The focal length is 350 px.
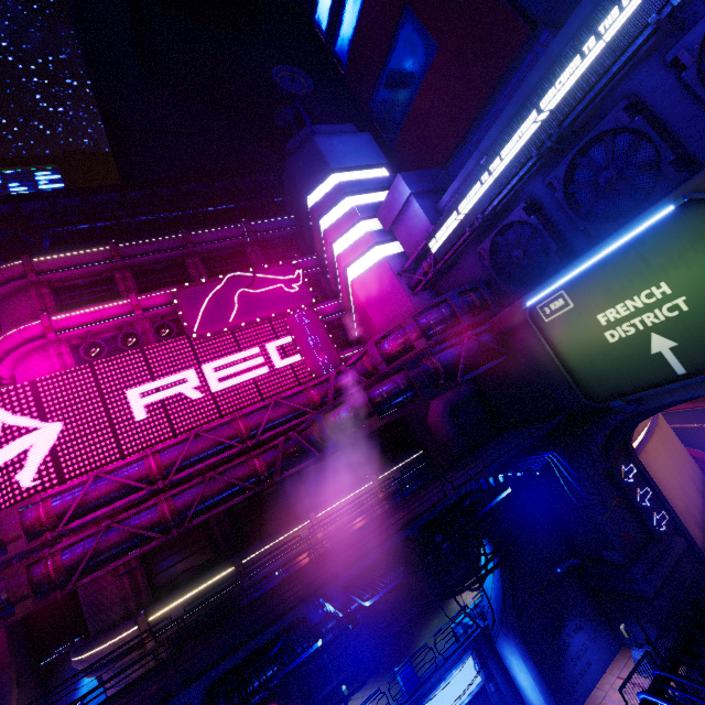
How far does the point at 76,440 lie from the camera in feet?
65.3

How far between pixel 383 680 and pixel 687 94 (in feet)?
99.0

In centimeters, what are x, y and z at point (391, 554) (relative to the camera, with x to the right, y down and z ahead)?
(135, 697, 1215)

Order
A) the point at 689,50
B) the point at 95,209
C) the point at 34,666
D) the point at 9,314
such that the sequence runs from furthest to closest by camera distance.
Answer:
the point at 95,209 > the point at 34,666 > the point at 9,314 > the point at 689,50

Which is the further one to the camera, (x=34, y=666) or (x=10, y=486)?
(x=34, y=666)

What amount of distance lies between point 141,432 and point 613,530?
26.7 meters

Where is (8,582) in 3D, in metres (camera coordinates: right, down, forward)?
(-15.42, 10.29, 15.79)

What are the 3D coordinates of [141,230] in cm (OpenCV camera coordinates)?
(-2143, -1237, 3581)

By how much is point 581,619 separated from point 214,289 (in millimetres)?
30471

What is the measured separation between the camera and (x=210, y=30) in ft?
124

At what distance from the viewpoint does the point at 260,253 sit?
30750 millimetres

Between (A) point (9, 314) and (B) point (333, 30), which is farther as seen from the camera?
(B) point (333, 30)

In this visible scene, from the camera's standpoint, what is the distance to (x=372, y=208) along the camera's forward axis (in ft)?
94.0

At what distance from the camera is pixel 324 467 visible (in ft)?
84.5

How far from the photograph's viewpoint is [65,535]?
18.7 m

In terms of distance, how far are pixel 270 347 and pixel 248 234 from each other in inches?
435

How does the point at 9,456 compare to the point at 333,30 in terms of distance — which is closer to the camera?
the point at 9,456

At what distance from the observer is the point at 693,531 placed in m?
21.1

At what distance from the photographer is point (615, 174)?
48.6 ft

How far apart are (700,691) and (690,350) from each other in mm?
15017

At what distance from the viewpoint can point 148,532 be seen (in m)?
17.7

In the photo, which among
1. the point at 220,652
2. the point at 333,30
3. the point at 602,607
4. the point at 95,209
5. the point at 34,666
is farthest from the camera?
the point at 333,30

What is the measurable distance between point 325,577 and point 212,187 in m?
37.6
